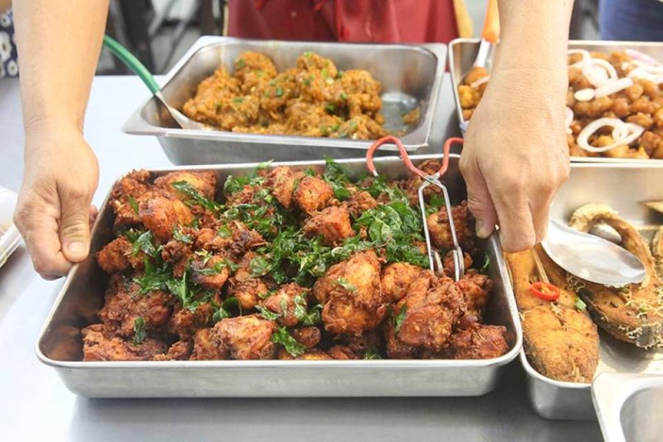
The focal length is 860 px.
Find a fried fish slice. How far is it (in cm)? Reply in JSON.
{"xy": [553, 323], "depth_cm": 76.9}
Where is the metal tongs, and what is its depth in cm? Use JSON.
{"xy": [423, 203], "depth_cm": 84.0}
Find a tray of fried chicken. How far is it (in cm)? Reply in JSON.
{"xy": [286, 278], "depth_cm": 81.0}
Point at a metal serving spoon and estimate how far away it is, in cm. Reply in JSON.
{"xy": [149, 82], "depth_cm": 110.4}
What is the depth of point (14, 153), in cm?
116.9
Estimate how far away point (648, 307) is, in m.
0.806
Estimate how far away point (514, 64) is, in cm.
76.2
